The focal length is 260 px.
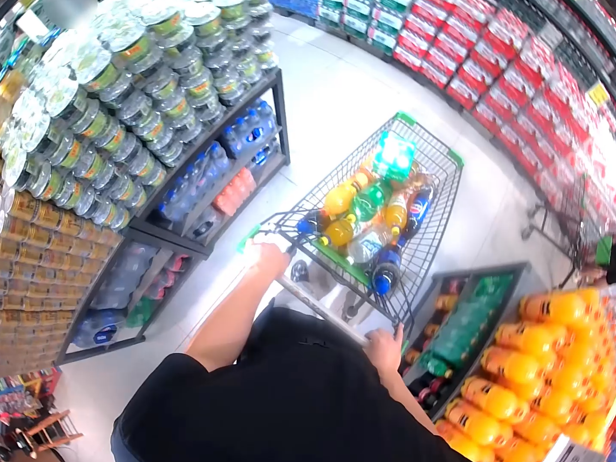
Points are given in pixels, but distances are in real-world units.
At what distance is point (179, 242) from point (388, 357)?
110.5 cm

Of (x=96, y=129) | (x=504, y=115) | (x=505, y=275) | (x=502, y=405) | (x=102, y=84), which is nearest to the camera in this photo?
(x=102, y=84)

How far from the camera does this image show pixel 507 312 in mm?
743

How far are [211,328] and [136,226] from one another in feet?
1.909

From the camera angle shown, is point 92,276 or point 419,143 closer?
point 92,276

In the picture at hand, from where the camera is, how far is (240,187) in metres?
1.321

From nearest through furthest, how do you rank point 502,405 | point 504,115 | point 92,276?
point 502,405 → point 92,276 → point 504,115

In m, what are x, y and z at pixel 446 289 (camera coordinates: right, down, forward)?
(0.830, 0.340, 1.387)

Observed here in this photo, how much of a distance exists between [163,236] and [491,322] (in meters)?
1.431

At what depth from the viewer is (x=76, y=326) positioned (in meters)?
0.685

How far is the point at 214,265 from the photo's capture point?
158.5 cm

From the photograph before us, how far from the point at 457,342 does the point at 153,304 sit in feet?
5.502

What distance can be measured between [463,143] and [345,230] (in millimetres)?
1606

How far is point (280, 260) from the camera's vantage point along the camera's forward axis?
24.86 inches

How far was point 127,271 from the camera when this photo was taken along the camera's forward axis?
0.909 metres

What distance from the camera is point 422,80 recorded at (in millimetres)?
1822

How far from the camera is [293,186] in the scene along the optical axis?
1699 millimetres

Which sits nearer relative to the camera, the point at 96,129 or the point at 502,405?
the point at 96,129

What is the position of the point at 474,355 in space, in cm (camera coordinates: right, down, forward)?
(64.6, 46.4, 77.7)

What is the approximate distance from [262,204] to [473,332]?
4.542 feet

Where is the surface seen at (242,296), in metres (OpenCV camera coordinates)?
(-0.135, 0.135, 0.522)

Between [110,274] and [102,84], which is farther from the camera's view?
[110,274]

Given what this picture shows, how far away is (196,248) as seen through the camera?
4.637 ft
